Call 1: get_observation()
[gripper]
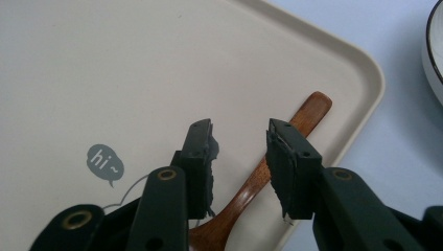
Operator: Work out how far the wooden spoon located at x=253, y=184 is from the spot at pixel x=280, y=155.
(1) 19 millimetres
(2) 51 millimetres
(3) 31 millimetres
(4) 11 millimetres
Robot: 2
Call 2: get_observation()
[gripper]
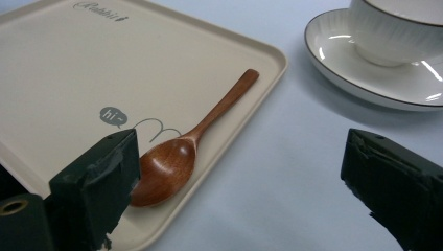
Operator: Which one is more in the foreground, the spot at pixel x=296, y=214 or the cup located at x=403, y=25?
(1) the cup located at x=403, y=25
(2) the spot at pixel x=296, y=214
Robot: 2
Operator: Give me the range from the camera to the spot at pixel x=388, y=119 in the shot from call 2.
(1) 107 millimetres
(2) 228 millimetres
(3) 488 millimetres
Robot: 2
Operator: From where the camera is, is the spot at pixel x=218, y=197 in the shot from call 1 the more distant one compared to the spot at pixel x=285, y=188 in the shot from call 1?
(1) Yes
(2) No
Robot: 1
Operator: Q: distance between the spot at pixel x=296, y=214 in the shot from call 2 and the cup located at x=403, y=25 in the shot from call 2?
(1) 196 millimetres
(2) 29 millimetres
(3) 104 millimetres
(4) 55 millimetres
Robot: 1
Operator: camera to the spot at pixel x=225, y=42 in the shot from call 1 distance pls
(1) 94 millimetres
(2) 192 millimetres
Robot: 2
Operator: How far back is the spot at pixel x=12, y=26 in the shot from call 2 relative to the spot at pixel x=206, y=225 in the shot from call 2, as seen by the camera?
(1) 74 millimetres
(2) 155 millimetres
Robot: 2
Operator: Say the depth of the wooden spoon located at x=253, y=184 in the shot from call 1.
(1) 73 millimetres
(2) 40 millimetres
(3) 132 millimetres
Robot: 3
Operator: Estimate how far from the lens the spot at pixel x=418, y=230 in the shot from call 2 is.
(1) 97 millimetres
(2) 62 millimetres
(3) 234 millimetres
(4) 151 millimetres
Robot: 2
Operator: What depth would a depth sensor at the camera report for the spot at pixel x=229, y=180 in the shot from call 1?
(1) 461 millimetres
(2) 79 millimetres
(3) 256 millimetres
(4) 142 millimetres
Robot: 4
